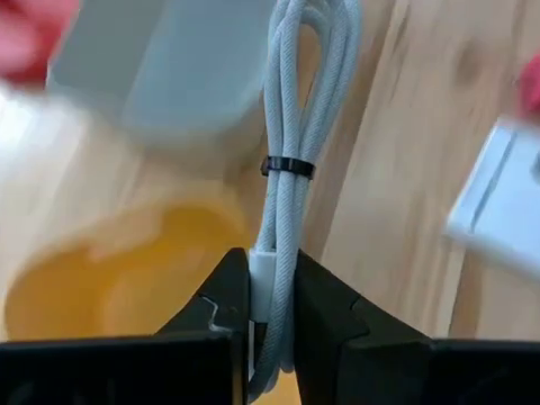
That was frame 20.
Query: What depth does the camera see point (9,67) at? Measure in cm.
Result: 30.8 centimeters
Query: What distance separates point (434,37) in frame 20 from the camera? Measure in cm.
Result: 30.6 centimeters
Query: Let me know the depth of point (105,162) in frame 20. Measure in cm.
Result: 29.7 centimeters
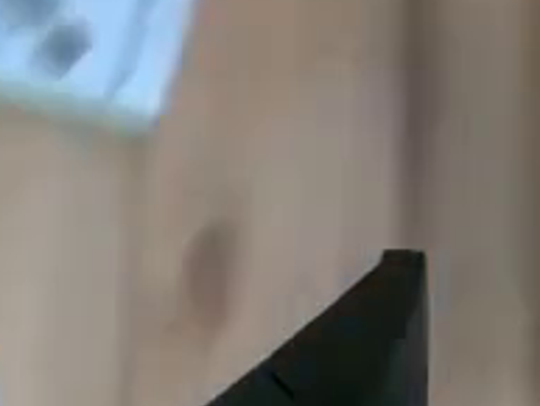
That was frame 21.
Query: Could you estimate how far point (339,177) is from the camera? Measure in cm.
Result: 33.2 centimeters
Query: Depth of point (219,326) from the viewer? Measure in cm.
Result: 33.0 centimeters
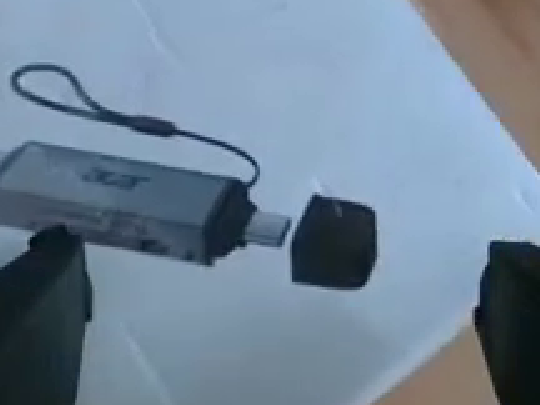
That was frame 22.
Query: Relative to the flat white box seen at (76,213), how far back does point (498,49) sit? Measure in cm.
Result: 3.1 centimeters
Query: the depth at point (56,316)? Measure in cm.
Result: 9.0 centimeters
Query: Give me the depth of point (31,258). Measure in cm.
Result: 9.7 centimeters
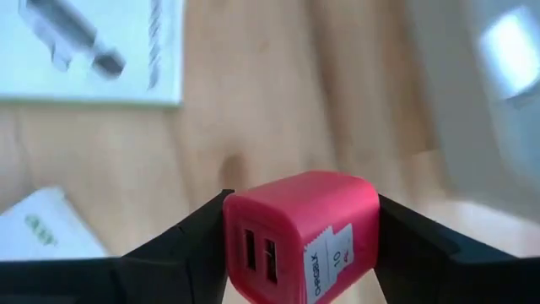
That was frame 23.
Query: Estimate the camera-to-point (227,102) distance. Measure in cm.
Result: 16.9 centimeters
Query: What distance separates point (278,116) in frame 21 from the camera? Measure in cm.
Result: 33.8 centimeters
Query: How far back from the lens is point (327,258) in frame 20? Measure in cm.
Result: 25.9 centimeters
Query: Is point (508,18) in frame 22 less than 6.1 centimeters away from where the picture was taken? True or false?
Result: false
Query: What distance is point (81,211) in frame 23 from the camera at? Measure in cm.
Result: 15.5 centimeters
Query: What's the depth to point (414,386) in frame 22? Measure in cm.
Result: 13.4 centimeters
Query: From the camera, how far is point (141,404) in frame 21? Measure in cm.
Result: 33.0 centimeters
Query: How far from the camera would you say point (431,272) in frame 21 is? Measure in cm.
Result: 32.1 centimeters
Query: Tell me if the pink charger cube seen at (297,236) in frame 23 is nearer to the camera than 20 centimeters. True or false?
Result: true
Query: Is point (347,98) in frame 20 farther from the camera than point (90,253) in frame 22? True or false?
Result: true
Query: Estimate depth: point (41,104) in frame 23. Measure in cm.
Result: 15.2 centimeters
